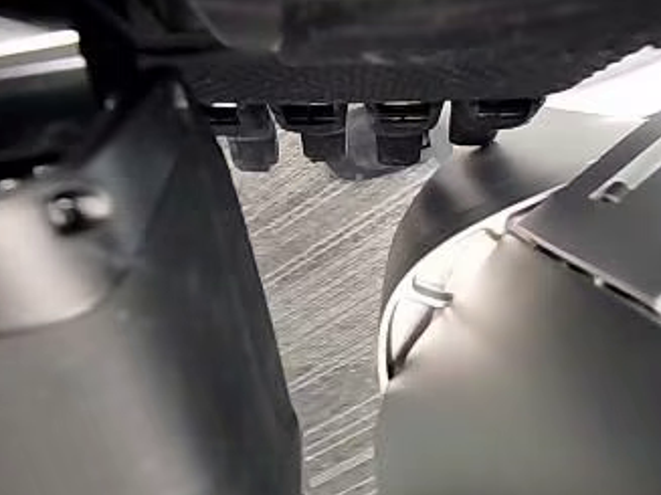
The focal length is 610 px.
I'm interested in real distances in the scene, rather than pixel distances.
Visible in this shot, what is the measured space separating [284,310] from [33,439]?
633 mm

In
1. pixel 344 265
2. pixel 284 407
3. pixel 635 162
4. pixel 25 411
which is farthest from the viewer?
pixel 344 265

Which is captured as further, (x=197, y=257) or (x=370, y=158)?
(x=370, y=158)

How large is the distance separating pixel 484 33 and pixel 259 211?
61.1 cm

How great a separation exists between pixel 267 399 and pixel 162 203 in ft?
0.09

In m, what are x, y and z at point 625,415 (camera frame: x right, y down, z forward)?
(0.037, 0.021, 0.074)

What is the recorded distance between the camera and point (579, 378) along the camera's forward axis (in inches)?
3.25

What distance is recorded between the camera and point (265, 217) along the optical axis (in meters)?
0.66

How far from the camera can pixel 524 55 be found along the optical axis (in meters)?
0.06

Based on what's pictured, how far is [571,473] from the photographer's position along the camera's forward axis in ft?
0.25

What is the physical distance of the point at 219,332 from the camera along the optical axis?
60 millimetres

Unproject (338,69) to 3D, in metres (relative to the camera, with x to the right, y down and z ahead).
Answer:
(0.001, -0.020, 0.071)

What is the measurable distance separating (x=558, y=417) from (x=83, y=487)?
0.195 feet

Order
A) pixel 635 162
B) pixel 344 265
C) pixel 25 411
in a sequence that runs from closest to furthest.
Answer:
pixel 25 411 → pixel 635 162 → pixel 344 265

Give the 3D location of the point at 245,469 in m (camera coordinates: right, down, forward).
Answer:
(-0.009, 0.023, 0.062)

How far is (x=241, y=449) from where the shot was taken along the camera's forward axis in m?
0.06

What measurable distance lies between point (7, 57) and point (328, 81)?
0.119 feet

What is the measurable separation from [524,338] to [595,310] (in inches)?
0.45

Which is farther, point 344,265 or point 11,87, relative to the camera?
point 344,265

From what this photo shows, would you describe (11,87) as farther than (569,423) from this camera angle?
No

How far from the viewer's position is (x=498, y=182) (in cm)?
12.7

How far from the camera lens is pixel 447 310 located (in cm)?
11.4

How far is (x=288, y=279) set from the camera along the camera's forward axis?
0.67 meters
